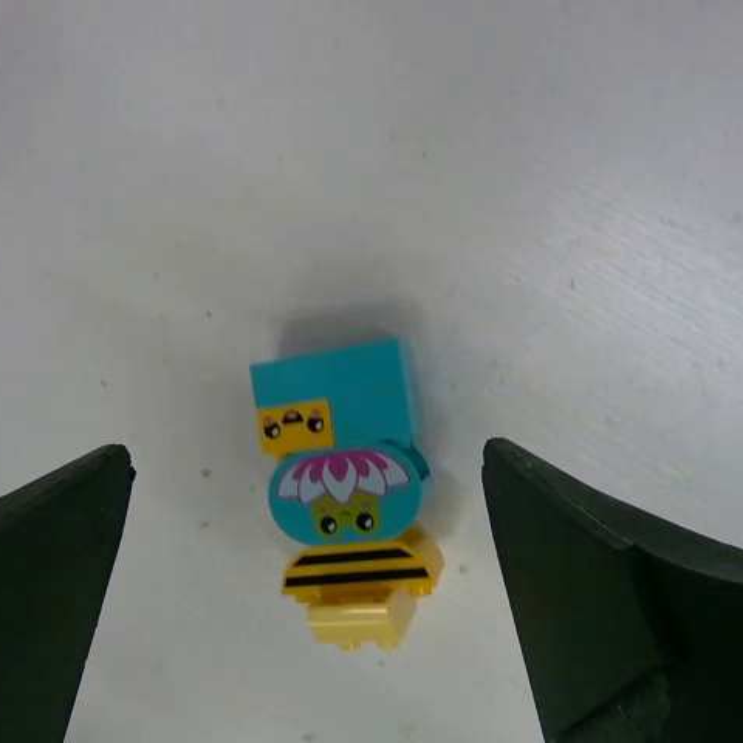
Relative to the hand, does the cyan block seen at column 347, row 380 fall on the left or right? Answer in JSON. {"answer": "right"}
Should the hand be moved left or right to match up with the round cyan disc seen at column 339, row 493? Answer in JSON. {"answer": "right"}
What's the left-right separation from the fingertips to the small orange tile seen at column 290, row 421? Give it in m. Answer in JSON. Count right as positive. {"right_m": -0.009}
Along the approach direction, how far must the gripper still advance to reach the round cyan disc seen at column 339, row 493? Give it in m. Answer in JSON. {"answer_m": 0.039}
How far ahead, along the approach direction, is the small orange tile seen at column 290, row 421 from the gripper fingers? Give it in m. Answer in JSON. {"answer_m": 0.064}
